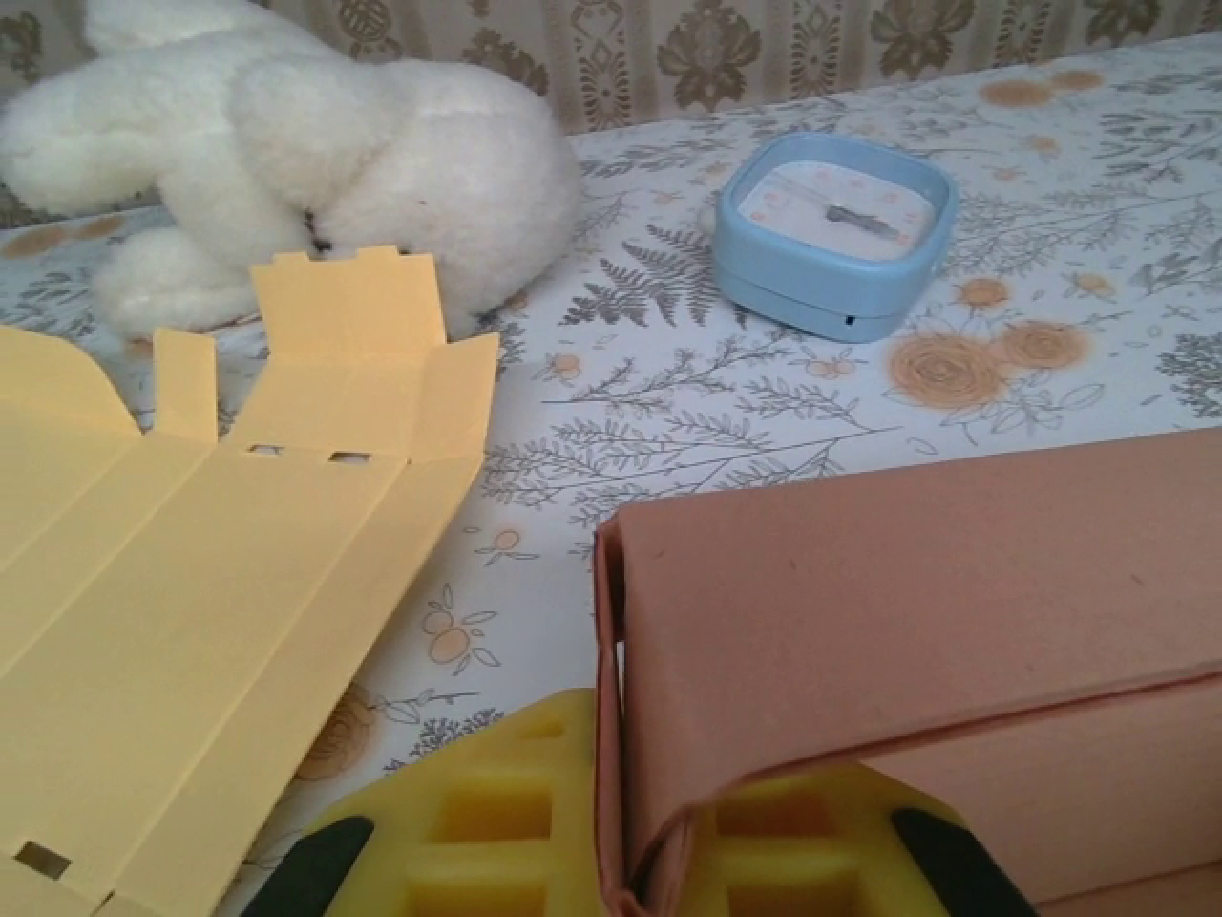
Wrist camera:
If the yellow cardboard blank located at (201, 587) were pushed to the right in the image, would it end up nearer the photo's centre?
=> Yes
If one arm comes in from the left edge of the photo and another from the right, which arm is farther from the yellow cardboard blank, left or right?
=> Right
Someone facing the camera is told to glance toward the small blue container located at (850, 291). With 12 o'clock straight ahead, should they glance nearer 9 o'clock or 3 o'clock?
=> 9 o'clock
